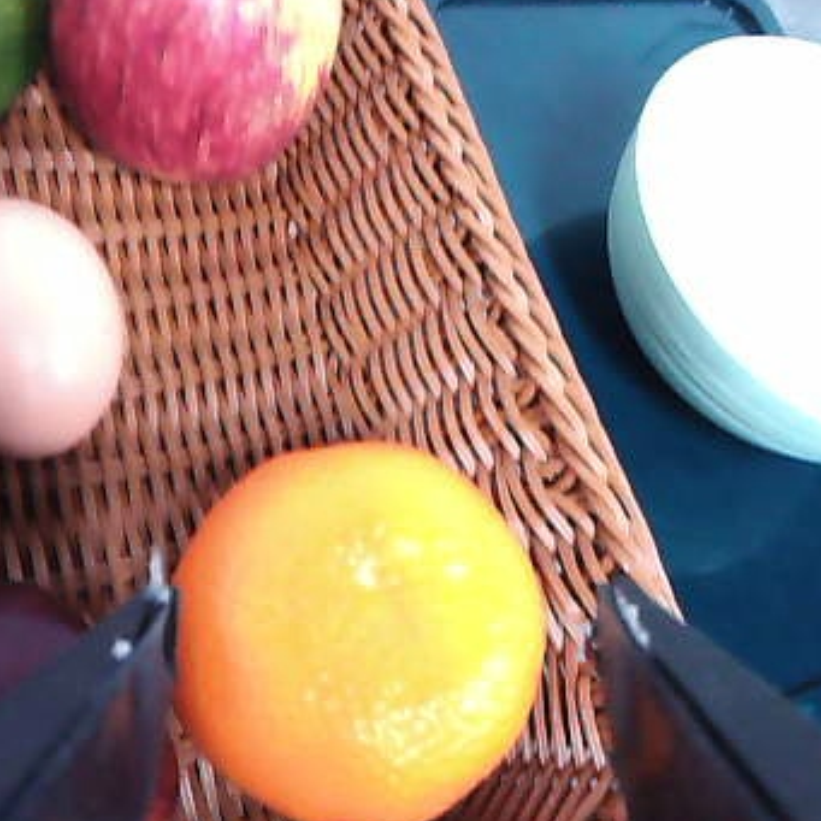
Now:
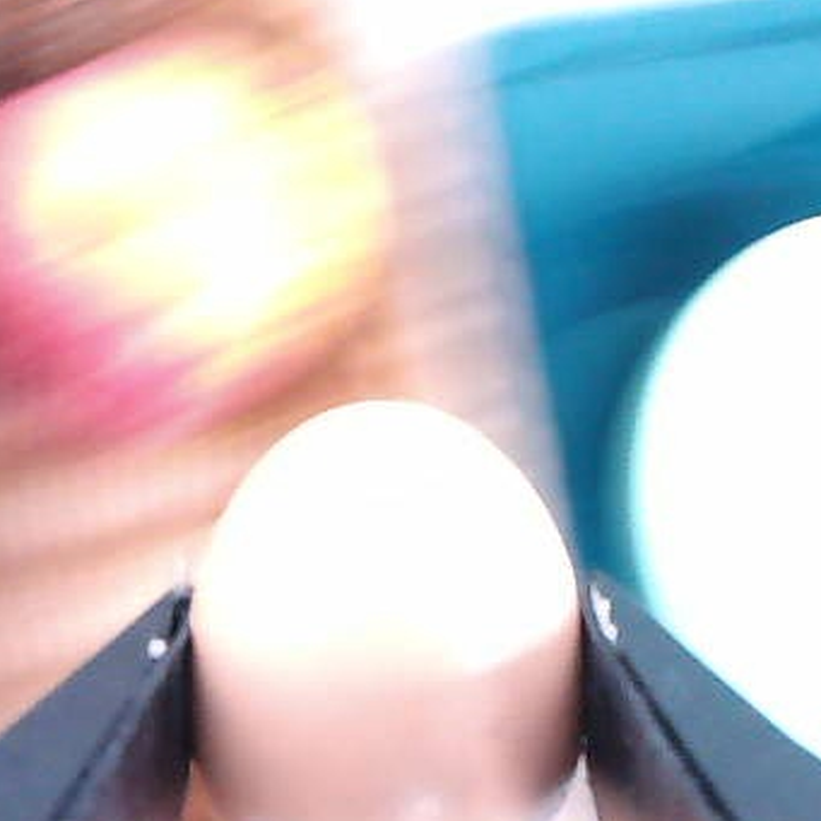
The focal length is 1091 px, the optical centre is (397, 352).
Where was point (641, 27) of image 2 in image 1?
out of view
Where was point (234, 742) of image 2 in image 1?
moved
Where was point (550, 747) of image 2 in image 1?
moved
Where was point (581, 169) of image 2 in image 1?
[545, 65]
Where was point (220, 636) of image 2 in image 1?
moved
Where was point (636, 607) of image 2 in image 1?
moved
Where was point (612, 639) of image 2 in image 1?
on the gripper
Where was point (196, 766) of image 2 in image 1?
on the gripper
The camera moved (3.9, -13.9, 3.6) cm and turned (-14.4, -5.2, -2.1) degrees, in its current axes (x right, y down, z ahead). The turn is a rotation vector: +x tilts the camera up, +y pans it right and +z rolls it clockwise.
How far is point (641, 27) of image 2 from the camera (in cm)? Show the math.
Match in image 1: out of view, so can't triangulate
Estimated depth ≈ 31.7 cm
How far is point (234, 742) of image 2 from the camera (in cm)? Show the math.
Match in image 1: it moved, so can't triangulate
Estimated depth ≈ 10.6 cm
